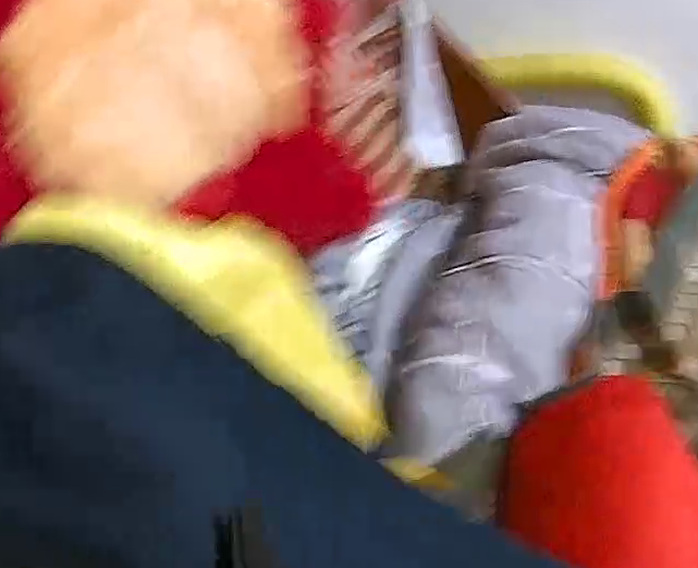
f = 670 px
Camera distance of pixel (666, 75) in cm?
Depth: 116.1 centimeters.
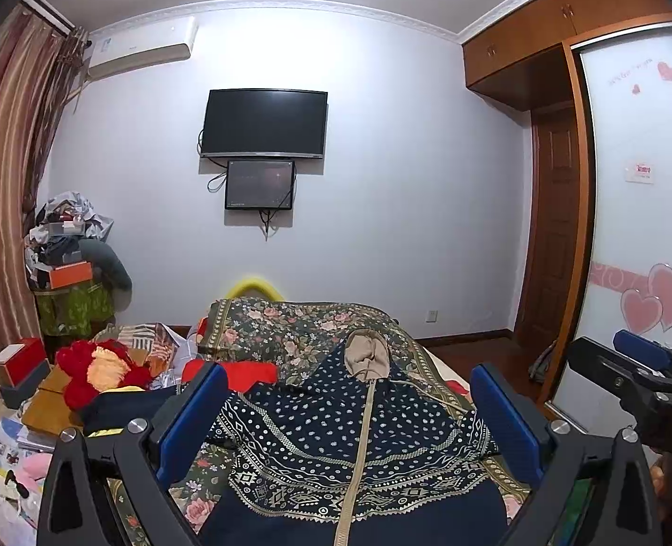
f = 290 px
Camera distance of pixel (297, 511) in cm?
Depth: 27.2 centimeters.
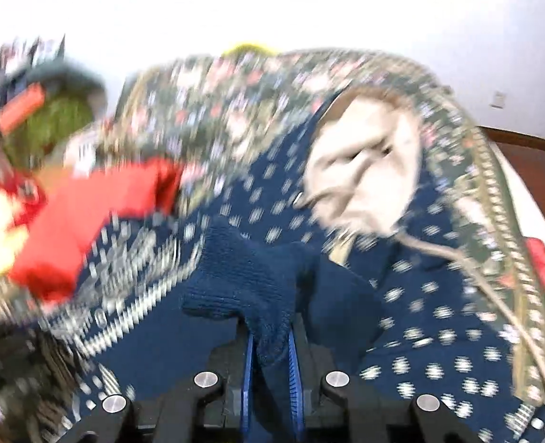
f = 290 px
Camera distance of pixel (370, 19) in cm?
Depth: 101.4 centimeters.
